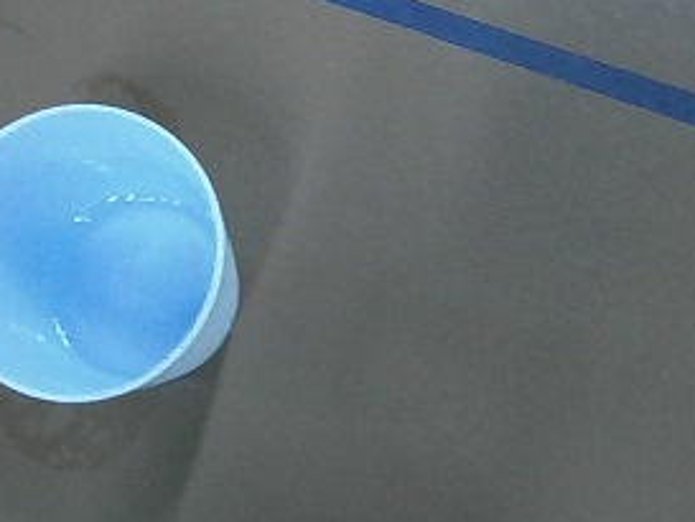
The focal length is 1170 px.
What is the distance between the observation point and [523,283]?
0.372m

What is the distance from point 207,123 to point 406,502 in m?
0.138

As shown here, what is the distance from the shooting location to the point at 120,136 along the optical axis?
32.1 centimetres

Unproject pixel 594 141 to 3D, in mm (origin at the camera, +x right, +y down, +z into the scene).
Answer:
(79, -38, 377)

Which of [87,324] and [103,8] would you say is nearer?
[87,324]

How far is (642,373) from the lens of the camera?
14.39 inches

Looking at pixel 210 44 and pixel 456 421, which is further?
pixel 210 44

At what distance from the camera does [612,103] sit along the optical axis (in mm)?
379

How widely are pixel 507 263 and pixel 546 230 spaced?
0.053ft

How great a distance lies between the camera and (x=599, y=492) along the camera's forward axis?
0.361 m

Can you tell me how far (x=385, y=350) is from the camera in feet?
1.221

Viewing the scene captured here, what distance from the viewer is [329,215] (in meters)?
0.380

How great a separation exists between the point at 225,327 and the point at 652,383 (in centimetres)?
13.2

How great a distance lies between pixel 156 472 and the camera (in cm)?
37.1

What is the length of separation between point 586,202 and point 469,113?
0.154 ft

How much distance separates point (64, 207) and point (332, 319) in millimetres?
91

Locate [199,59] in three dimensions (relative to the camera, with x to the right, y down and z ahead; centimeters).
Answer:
(-5.0, -6.8, 39.1)

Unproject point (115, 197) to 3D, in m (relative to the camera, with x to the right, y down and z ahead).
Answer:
(-0.074, -0.020, 0.371)

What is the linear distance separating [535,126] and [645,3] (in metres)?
0.054

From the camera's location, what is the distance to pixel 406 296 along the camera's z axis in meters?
0.374
